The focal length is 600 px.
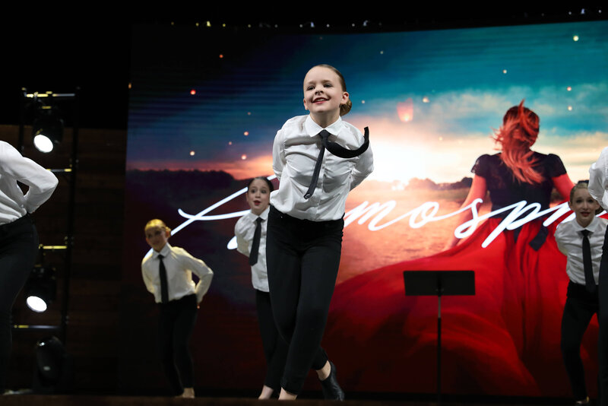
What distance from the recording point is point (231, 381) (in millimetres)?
5840

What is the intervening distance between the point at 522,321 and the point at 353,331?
1.56 metres

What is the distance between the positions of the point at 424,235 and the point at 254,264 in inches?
85.3

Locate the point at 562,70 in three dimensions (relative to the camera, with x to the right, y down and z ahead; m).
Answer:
(2.44, -1.25, 5.71)

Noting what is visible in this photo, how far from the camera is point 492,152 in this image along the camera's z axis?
18.9ft

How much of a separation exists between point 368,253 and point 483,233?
109cm

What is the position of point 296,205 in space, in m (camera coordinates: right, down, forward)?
(-0.03, 0.01, 2.39)

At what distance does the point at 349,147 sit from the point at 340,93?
0.75 feet

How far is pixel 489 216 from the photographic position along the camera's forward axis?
5715mm

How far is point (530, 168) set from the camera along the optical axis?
570 centimetres

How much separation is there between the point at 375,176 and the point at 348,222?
523 mm

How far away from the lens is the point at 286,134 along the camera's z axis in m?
2.49

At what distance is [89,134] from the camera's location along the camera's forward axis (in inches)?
264

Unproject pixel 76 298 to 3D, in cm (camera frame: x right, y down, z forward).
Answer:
(-244, 102, 647)

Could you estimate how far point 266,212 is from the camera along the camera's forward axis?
4.27 metres

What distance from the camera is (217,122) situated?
6.06 m

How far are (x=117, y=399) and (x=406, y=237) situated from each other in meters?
4.39

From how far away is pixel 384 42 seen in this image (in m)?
6.01
